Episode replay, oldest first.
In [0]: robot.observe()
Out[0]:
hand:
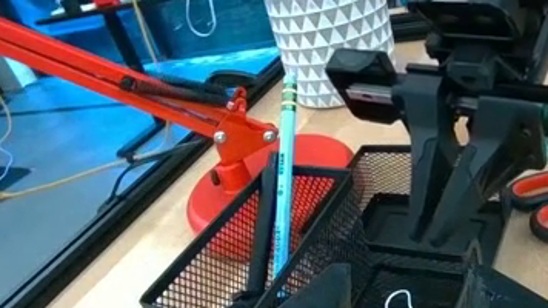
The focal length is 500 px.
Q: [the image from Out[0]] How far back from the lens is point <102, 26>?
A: About 3.11 m from the camera.
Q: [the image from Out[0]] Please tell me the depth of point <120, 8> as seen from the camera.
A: Roughly 2.41 m from the viewpoint.
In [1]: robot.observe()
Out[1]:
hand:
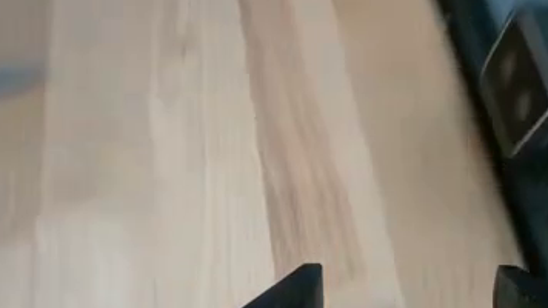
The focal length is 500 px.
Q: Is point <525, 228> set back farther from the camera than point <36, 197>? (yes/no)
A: no
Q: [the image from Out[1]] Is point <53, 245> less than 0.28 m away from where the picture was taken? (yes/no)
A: yes
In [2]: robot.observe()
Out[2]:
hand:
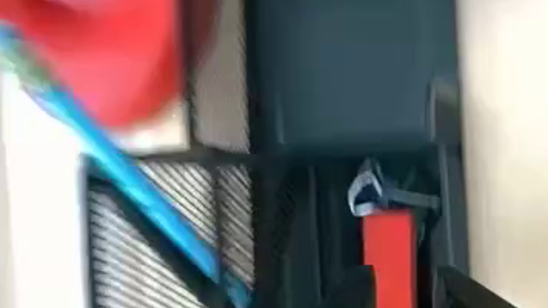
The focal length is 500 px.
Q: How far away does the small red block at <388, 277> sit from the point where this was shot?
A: 0.18 m or so.
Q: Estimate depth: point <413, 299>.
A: Maybe 0.18 m.
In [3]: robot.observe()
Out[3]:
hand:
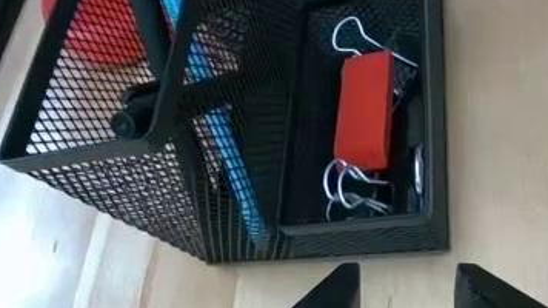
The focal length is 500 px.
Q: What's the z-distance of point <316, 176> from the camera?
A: Close to 0.20 m.
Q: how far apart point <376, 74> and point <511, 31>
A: Approximately 0.07 m.
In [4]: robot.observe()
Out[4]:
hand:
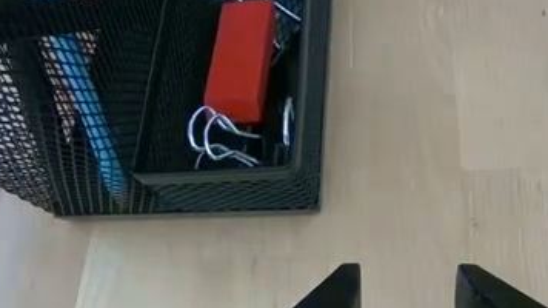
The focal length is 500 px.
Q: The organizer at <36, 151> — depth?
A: I'd estimate 0.17 m.
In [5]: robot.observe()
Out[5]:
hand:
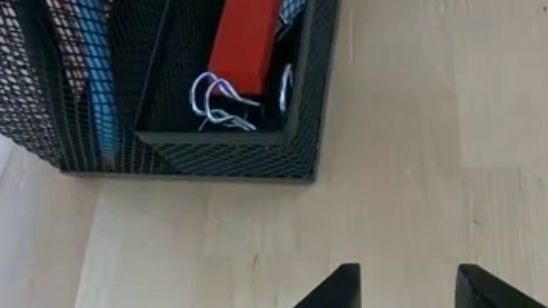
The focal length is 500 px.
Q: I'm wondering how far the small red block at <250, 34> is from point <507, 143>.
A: Roughly 0.10 m.
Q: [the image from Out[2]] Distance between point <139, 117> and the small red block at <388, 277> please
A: Close to 0.17 m.
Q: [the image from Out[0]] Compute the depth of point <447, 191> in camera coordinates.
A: Roughly 0.24 m.
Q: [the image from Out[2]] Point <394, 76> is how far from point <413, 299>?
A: About 0.09 m.
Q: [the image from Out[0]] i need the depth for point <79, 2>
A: About 2.56 m from the camera.
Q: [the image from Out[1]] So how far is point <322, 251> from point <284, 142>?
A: Around 0.05 m.
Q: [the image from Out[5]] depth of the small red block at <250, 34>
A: Estimated at 0.18 m.
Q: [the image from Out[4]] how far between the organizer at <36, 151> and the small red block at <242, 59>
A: Just about 0.07 m.
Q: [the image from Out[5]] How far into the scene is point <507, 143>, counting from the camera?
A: Looks like 0.17 m.
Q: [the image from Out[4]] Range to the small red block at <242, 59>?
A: That's 0.18 m.
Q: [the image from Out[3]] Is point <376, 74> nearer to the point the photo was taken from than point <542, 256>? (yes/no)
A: no
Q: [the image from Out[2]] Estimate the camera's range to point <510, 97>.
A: I'd estimate 0.19 m.
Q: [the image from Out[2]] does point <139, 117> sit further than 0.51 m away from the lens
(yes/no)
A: no
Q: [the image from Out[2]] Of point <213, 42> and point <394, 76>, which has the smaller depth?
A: That would be point <394, 76>.
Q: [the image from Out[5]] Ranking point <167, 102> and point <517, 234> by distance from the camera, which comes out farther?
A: Point <167, 102> is farther.
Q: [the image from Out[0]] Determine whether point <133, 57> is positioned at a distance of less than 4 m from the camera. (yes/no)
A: yes
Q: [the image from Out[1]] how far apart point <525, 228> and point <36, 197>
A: Roughly 0.20 m.
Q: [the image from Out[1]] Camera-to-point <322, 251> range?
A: Point <322, 251> sits about 0.20 m away.
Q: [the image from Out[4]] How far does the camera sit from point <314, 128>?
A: Depth: 0.18 m.
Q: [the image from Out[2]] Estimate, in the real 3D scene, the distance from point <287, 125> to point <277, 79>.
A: That's roughly 0.02 m.
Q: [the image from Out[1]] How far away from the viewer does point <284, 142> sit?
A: The depth is 0.22 m.
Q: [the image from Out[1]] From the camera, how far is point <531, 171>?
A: That's 0.19 m.
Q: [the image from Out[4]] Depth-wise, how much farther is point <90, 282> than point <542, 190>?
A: Around 0.03 m deeper.
